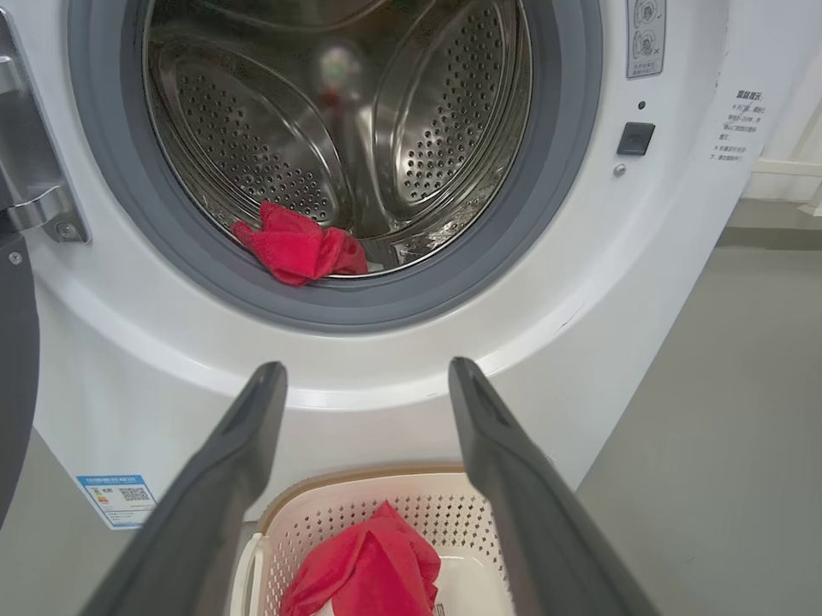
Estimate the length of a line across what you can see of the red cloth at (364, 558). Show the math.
Actual size ≈ 15.2 cm
Edges: (306, 558), (438, 558)
Apparent size = 438 - 306 = 132 px
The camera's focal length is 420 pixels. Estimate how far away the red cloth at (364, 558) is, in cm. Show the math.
Distance = focal length * actual size / apparent size = 420 * 15.2 / 132 = 48.4 cm
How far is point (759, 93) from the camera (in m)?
0.260
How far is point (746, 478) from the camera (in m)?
0.644
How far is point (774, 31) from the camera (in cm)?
23.9
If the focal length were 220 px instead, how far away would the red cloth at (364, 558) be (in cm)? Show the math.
Distance = focal length * actual size / apparent size = 220 * 15.2 / 132 = 25.3 cm
